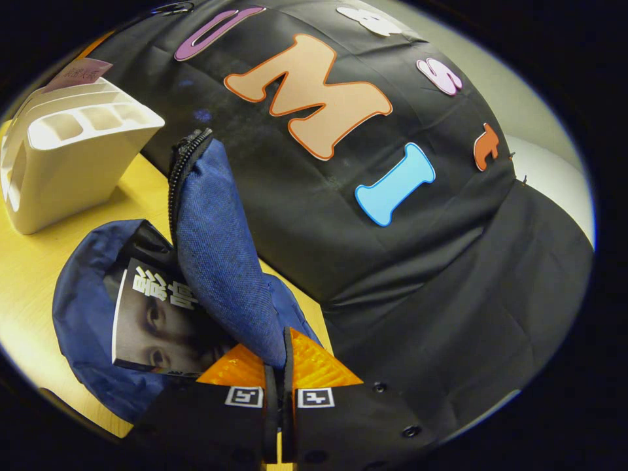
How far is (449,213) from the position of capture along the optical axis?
0.713 metres

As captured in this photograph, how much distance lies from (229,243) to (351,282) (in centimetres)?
71.8

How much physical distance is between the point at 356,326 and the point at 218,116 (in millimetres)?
1020

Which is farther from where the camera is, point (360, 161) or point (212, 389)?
point (360, 161)

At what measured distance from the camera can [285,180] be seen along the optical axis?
1.736ft

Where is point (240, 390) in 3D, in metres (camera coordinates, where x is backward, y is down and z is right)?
(-0.057, 0.071, -0.026)

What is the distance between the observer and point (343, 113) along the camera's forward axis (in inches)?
17.76

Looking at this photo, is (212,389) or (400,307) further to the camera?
(400,307)

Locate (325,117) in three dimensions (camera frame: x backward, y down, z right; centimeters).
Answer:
(-45.3, -33.8, 4.1)

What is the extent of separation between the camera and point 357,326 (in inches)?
33.65

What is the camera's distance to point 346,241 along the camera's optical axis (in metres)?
0.649

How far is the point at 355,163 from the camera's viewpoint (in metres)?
0.537

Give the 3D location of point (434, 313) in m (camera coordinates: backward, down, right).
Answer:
(-0.774, 0.387, 0.560)

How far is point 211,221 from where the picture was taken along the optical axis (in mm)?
75

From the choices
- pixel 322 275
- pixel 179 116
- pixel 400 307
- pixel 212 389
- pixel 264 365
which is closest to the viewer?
pixel 212 389

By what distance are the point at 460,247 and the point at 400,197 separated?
516mm

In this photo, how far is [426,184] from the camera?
626 millimetres

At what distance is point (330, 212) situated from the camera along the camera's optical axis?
23.37 inches

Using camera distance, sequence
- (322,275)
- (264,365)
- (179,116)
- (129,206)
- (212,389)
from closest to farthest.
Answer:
(212,389) < (264,365) < (129,206) < (179,116) < (322,275)

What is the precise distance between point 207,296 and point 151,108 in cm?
67.7

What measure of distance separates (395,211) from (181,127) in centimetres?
70.2

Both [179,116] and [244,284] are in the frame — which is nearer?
[244,284]

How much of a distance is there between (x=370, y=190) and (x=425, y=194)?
0.232 metres
